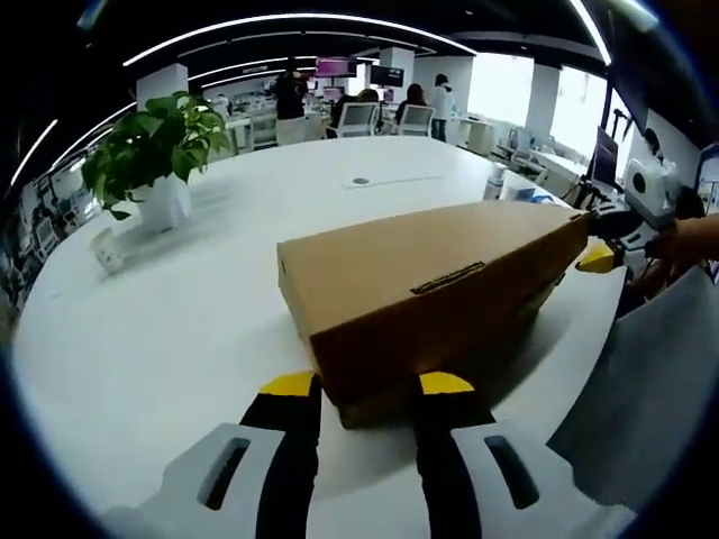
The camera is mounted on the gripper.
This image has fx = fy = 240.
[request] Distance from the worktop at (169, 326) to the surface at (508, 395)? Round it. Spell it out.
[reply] Sixteen inches.
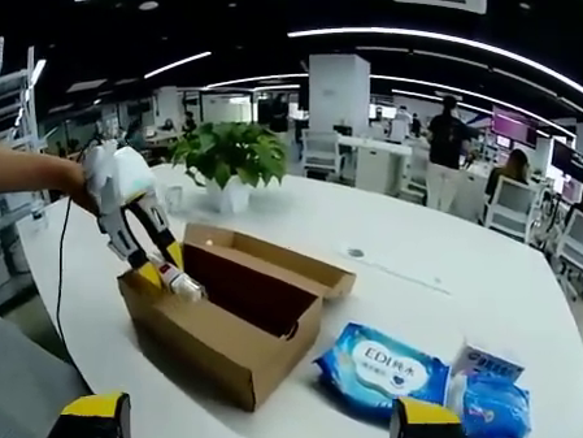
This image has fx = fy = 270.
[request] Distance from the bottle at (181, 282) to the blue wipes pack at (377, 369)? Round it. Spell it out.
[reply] Eleven inches.
